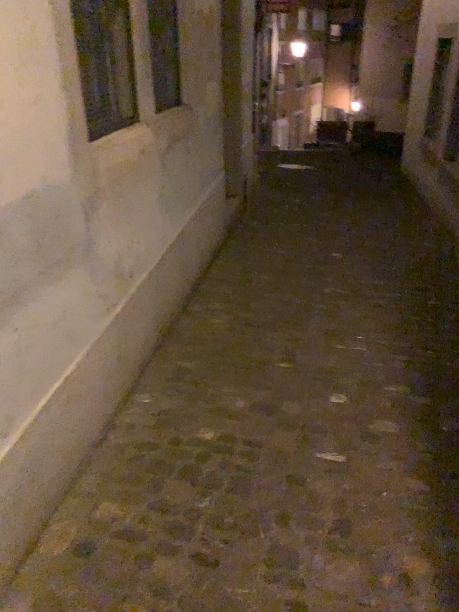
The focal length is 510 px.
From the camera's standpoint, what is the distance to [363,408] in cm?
218

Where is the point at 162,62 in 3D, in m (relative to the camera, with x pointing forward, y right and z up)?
(2.78, -0.36, 1.30)

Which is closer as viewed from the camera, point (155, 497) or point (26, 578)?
point (26, 578)

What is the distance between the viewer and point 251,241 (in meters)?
4.61

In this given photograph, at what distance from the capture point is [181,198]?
307cm

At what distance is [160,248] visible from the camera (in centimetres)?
266

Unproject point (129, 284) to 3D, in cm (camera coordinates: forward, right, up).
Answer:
(222, -44, 6)

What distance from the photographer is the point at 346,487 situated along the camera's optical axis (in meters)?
1.75

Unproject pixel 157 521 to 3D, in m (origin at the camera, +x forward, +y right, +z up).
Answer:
(1.61, -0.22, -0.70)

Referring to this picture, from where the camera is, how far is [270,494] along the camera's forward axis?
1.73 m

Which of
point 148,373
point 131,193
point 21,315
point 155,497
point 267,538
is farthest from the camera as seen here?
point 148,373

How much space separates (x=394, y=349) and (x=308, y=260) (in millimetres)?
1545

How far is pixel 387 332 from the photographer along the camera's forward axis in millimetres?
2852

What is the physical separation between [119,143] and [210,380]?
1.13 metres

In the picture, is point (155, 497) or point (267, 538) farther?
point (155, 497)

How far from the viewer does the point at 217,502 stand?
1692 mm

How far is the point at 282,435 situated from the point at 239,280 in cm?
179

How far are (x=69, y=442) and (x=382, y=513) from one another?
1.06 m

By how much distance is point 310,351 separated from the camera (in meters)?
2.67

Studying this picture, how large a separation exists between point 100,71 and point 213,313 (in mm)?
1564

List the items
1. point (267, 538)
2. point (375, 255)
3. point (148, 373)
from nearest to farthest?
point (267, 538) → point (148, 373) → point (375, 255)

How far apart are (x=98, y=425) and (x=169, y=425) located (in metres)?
0.29

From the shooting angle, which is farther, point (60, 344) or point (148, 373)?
point (148, 373)
